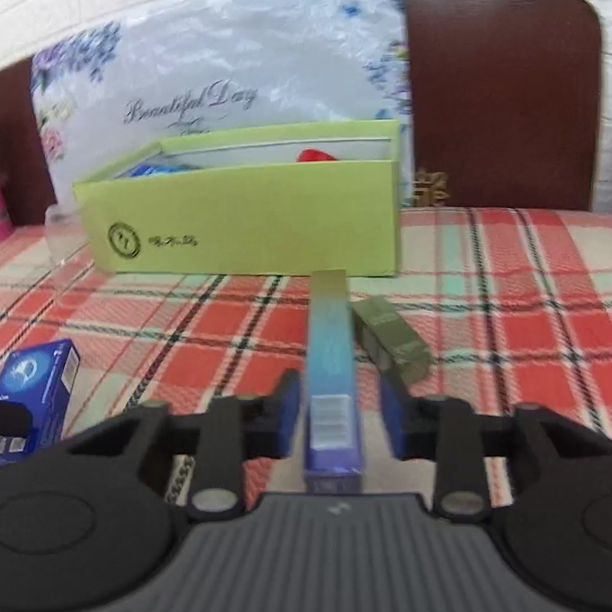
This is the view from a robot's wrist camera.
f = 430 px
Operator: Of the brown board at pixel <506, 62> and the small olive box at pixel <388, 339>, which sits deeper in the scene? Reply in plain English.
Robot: Comparing the small olive box at pixel <388, 339> and the brown board at pixel <506, 62>, the more distant object is the brown board.
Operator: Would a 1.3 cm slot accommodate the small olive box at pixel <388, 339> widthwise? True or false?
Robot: false
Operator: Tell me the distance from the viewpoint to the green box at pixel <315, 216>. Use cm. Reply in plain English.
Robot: The distance from the camera to the green box at pixel <315, 216> is 29.2 cm.
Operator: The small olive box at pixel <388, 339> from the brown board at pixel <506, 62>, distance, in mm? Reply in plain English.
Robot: The brown board at pixel <506, 62> lies at a distance from the small olive box at pixel <388, 339> of about 310 mm.
